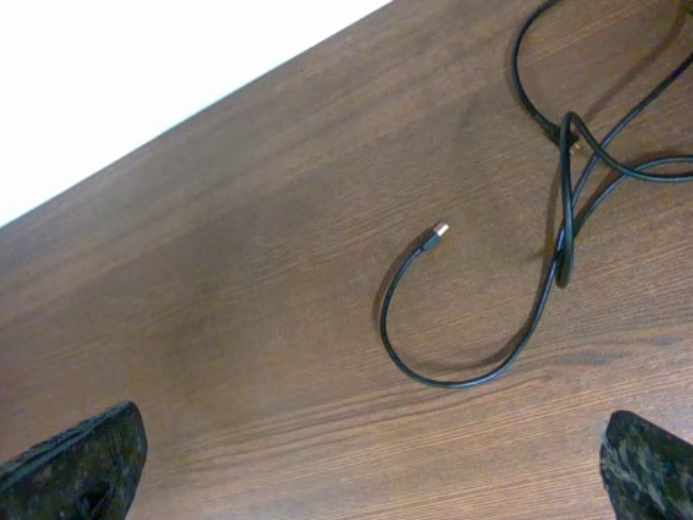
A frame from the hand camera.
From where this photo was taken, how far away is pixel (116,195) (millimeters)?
644 mm
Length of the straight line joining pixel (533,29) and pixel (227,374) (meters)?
0.470 m
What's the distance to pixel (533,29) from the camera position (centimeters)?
44.0 cm
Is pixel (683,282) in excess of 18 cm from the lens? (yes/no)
Yes
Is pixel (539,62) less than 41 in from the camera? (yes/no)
Yes
